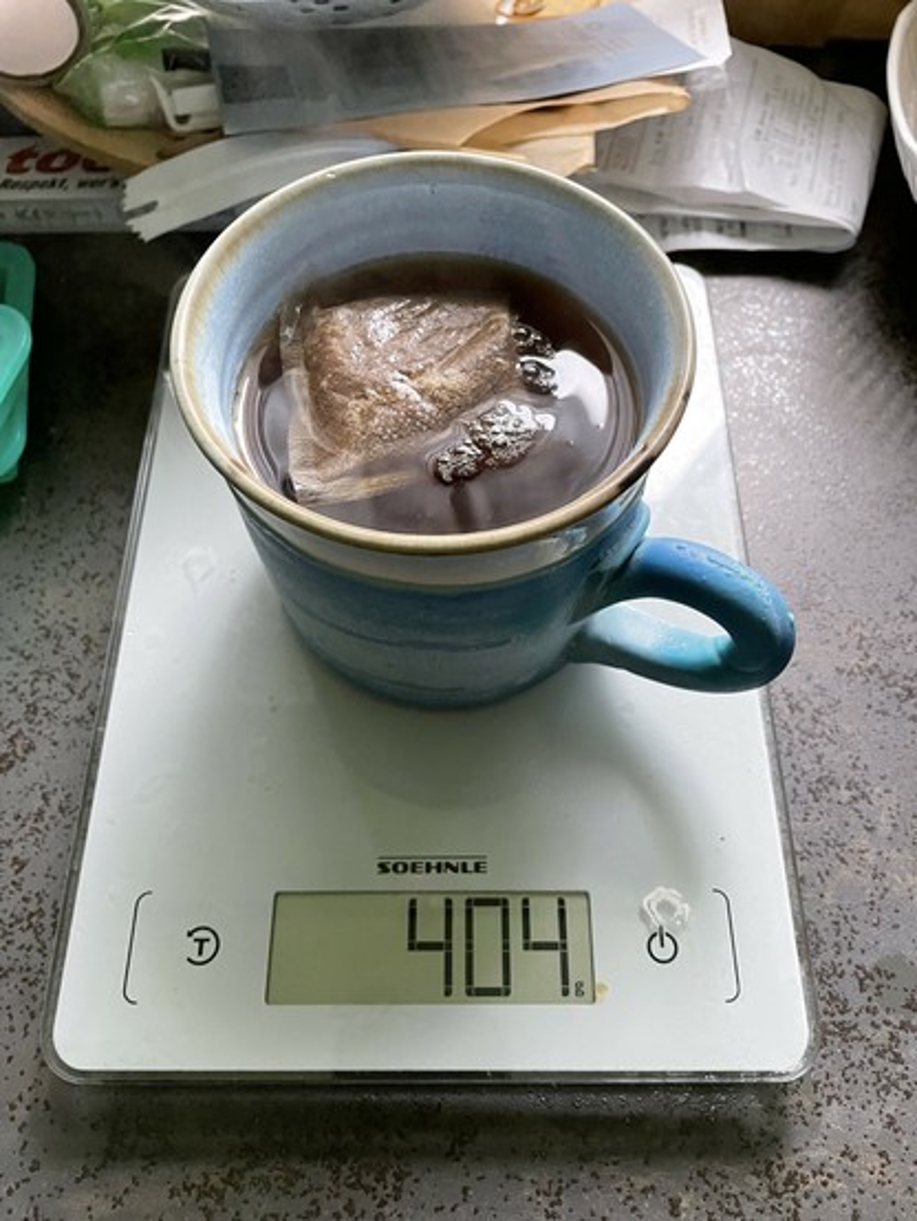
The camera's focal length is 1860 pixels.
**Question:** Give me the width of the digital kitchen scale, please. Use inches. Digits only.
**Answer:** 5.7

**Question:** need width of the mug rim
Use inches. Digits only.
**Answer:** 3.5

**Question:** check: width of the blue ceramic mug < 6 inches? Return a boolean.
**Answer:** True

